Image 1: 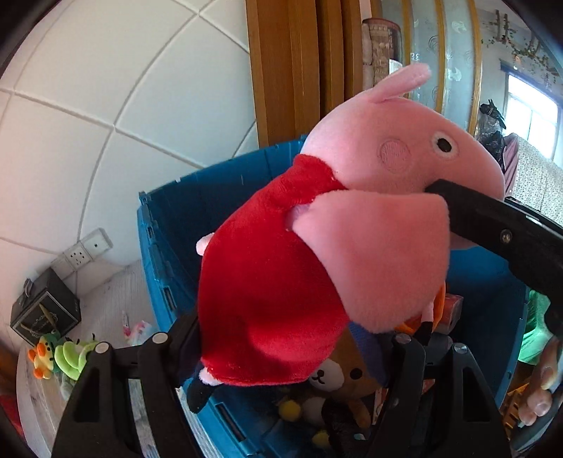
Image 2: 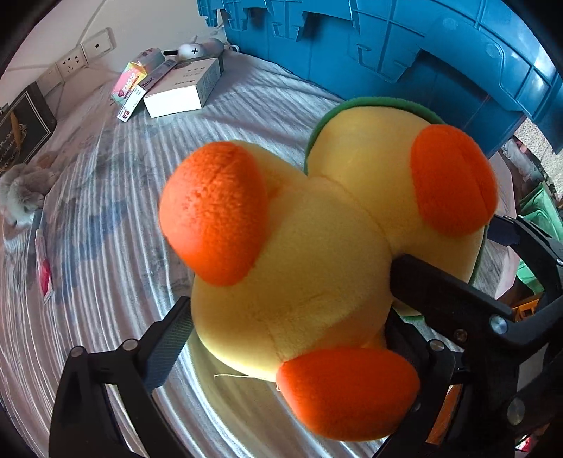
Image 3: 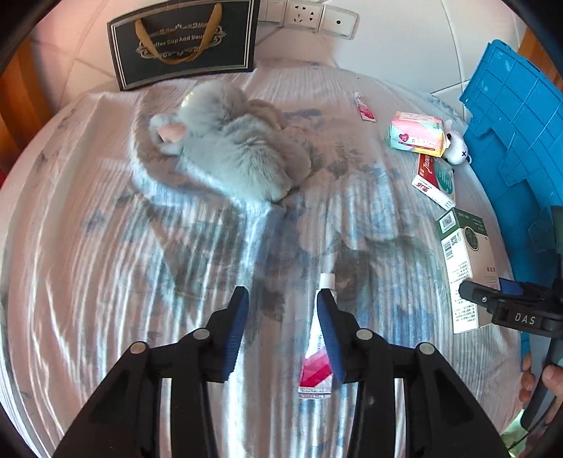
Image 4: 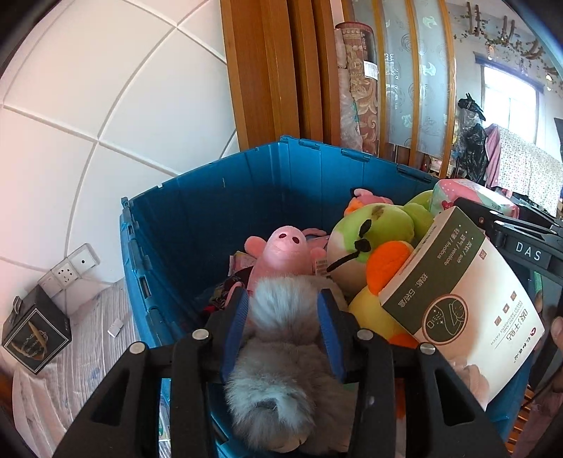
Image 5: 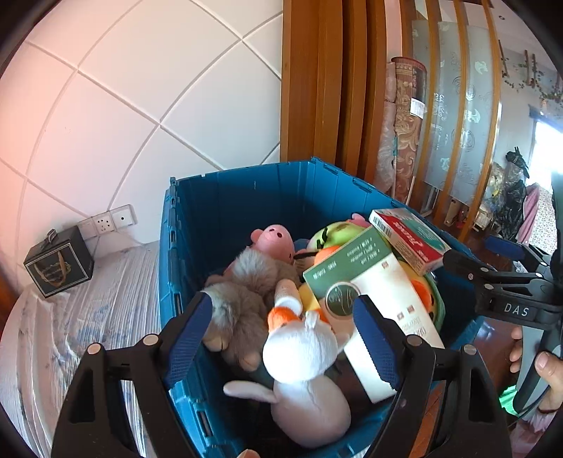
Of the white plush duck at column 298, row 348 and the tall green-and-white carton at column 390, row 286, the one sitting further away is the tall green-and-white carton.
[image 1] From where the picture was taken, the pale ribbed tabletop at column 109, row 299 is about 49.3 cm away.
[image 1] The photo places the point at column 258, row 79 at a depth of 50.5 cm.
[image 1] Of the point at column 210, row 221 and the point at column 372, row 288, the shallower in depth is the point at column 372, row 288.
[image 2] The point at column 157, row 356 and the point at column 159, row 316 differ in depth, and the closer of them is the point at column 157, row 356.
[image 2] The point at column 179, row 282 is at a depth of 12.0 cm.
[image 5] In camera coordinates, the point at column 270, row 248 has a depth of 28.8 cm.
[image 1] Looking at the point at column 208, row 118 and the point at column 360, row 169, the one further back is the point at column 208, row 118.
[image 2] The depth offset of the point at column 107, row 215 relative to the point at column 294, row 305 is 7.8 cm.
